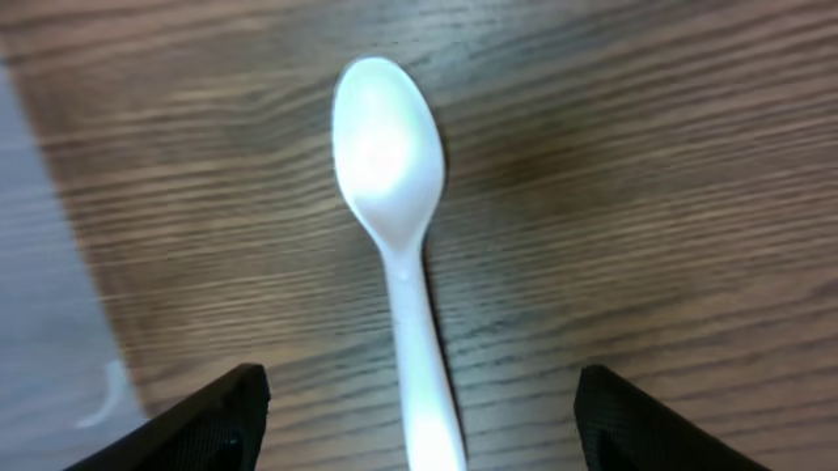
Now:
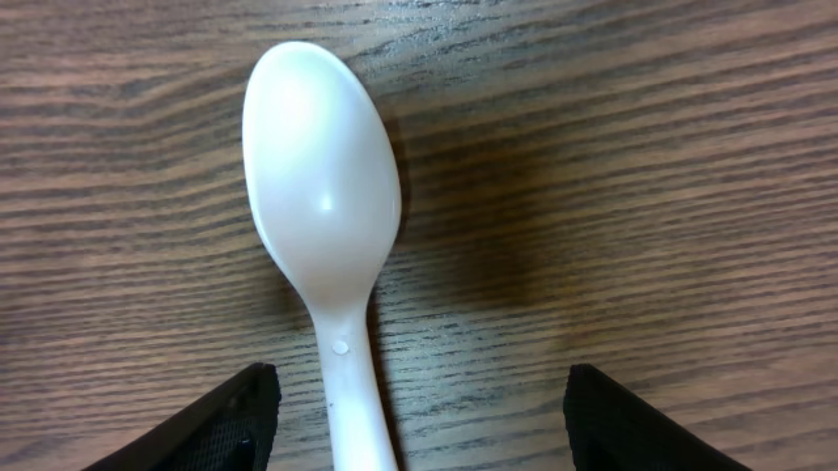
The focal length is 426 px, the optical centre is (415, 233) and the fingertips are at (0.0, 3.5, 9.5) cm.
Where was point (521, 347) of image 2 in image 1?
[539, 280]
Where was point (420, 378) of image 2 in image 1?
[462, 307]
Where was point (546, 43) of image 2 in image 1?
[546, 47]
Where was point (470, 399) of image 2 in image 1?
[502, 323]
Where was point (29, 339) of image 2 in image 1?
[177, 284]
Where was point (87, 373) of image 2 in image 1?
[215, 309]
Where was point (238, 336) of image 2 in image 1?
[325, 277]
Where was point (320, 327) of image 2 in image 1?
[387, 263]
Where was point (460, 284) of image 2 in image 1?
[490, 231]
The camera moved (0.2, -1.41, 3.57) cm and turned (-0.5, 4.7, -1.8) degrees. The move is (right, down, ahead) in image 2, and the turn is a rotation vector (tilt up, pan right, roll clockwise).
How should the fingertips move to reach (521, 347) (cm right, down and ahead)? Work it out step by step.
In image 1: (539, 280)
Lens distortion: small
Without the rotation = (539, 280) rotated by (0.5, -4.7, 1.8) degrees = (500, 279)
Parallax in y = 279 - 347 = -68 px
Pixels from centre = 279 - 233 = 46 px
Depth = (focal length * move down - pixels from centre * move ahead) / parallax = (426 * (-1.41) - 46 * 3.57) / (-68) = (-600.66 - 164.22) / (-68) = -764.88 / (-68) = 11.2 cm
Right of the camera = (x - centre x) * depth / focal length = (521 - 415) * 11.2 / 426 = 2.8 cm
Down from the camera = (y - centre y) * depth / focal length = (347 - 233) * 11.2 / 426 = 3.0 cm
From the fingertips = (right, down, depth) - fingertips = (2.8, 3.0, 11.2) - (0.0, 3.5, 9.5) = (2.8, -0.5, 1.7) cm
Between the fingers? no
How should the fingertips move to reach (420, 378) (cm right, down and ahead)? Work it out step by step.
In image 1: (462, 307)
Lens distortion: small
Without the rotation = (462, 307) rotated by (0.5, -4.7, 1.8) degrees = (425, 304)
Parallax in y = 304 - 378 = -74 px
Pixels from centre = 304 - 233 = 71 px
Depth = (focal length * move down - pixels from centre * move ahead) / parallax = (426 * (-1.41) - 71 * 3.57) / (-74) = (-600.66 - 253.47) / (-74) = -854.13 / (-74) = 11.5 cm
Right of the camera = (x - centre x) * depth / focal length = (420 - 415) * 11.5 / 426 = 0.1 cm
Down from the camera = (y - centre y) * depth / focal length = (378 - 233) * 11.5 / 426 = 3.9 cm
From the fingertips = (right, down, depth) - fingertips = (0.1, 3.9, 11.5) - (0.0, 3.5, 9.5) = (0.1, 0.4, 2.0) cm
Between the fingers? no
